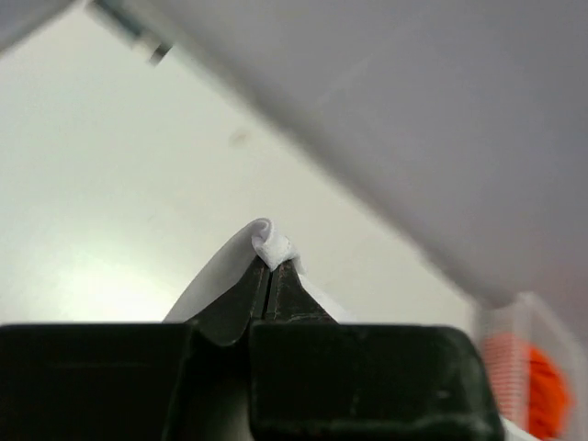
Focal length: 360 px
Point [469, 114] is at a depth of 48 cm.
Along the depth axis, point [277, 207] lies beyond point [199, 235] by 8 cm.
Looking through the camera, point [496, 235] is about 64 cm away.
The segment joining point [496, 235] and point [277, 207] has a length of 41 cm.
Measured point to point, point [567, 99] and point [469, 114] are 10 cm apart.
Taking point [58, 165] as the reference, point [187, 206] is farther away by 7 cm.
